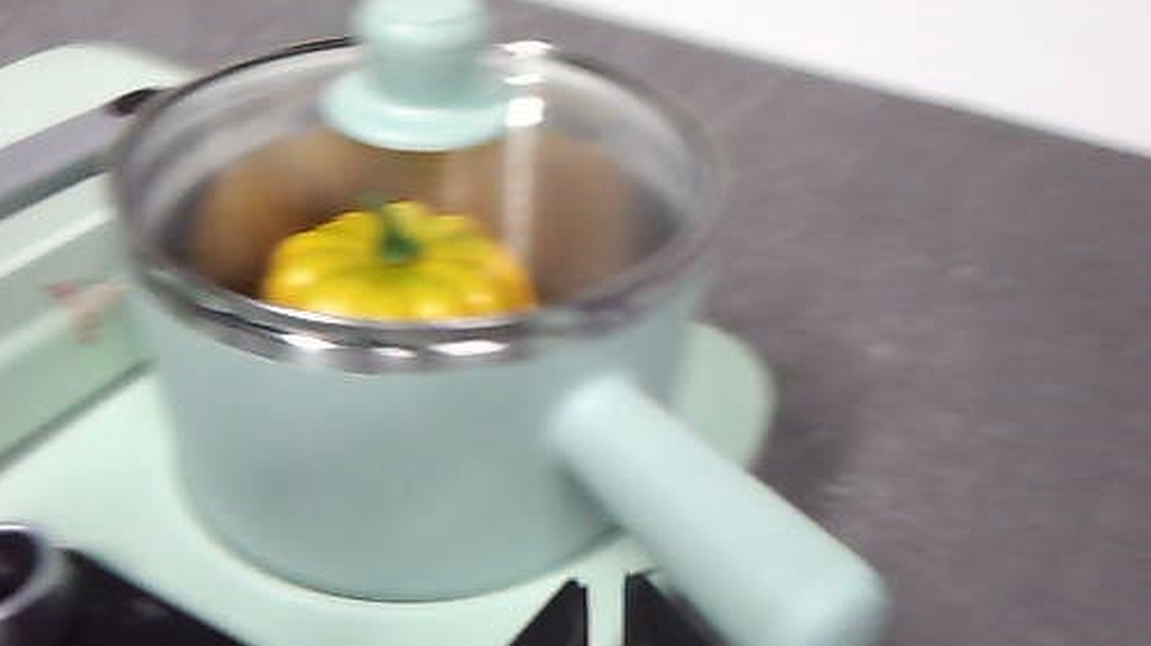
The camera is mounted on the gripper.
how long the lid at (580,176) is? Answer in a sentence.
Measured along its longest side, the lid at (580,176) is about 158 mm.

